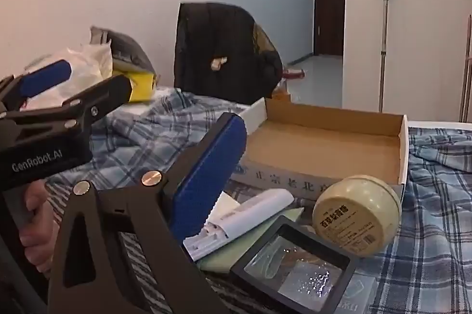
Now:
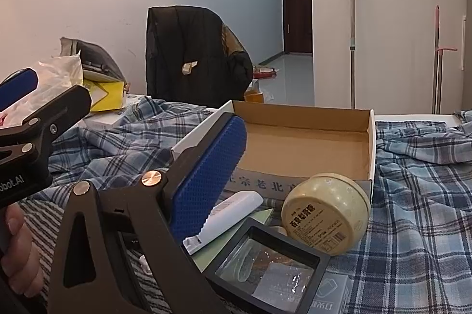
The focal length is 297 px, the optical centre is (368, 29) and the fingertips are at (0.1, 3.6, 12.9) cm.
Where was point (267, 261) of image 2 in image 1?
[295, 259]
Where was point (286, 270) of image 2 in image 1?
[314, 269]
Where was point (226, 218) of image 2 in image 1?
[255, 215]
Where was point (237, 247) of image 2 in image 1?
[267, 244]
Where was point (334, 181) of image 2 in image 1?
[368, 183]
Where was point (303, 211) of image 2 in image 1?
[335, 212]
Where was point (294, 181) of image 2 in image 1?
[325, 181]
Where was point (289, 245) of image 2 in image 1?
[320, 245]
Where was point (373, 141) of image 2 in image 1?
[405, 146]
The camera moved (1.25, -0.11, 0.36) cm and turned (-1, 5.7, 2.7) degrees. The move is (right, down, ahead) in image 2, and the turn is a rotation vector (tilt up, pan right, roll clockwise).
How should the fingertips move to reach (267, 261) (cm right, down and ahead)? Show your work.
Same point in image 1: (295, 259)
Lens distortion: too large to triangulate
Depth ~ 17.0 cm
Right of the camera ~ -8.0 cm
Down from the camera ~ 18.2 cm
Offset = (right, down, depth) - fingertips = (-8.0, 18.2, 17.0) - (0.1, 3.6, 12.9) = (-8.1, 14.6, 4.1) cm
Between the fingers? no
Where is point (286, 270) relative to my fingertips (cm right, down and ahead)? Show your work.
Same point in image 1: (314, 269)
Lens distortion: too large to triangulate
Depth ~ 16.5 cm
Right of the camera ~ -6.3 cm
Down from the camera ~ 18.5 cm
Offset = (right, down, depth) - fingertips = (-6.3, 18.5, 16.5) - (0.1, 3.6, 12.9) = (-6.4, 14.9, 3.6) cm
Between the fingers? no
